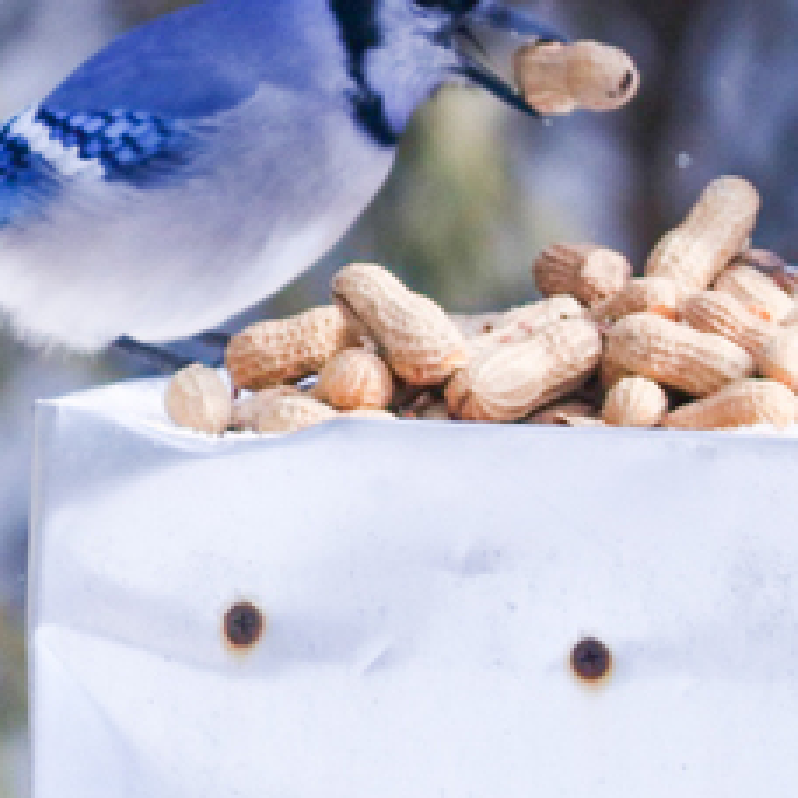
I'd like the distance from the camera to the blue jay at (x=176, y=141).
About 78.5 centimetres.
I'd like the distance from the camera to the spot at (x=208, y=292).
About 76.8 centimetres.
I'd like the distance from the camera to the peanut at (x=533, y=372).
About 65.9 centimetres.
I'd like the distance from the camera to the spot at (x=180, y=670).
About 63.4 centimetres.
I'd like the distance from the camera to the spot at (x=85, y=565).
About 64.4 centimetres.
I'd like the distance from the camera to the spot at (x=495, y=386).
About 65.4 centimetres.
